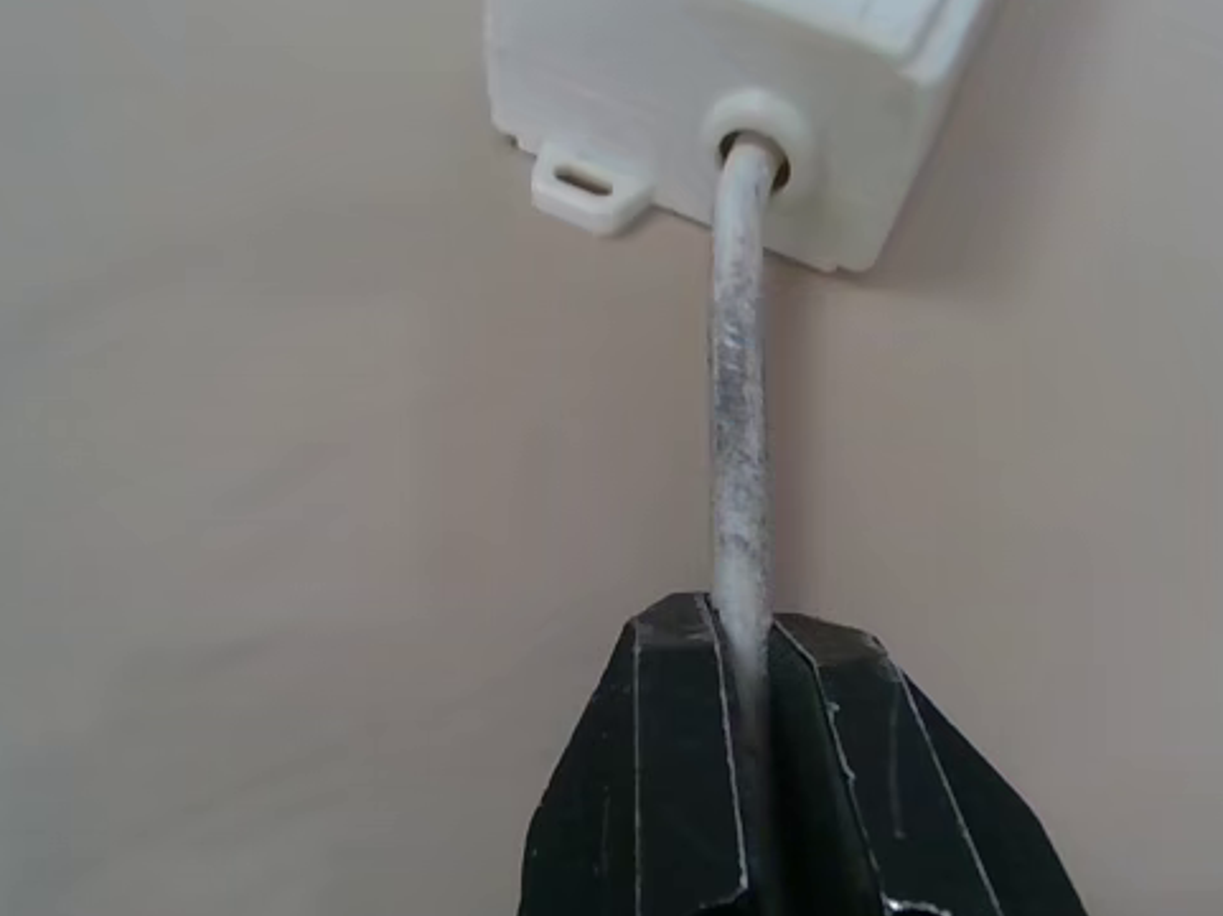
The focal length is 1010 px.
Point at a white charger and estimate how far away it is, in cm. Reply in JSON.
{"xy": [642, 47], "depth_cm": 12.0}
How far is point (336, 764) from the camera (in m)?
0.109
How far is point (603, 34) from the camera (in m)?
0.120
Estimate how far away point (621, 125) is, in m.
0.129
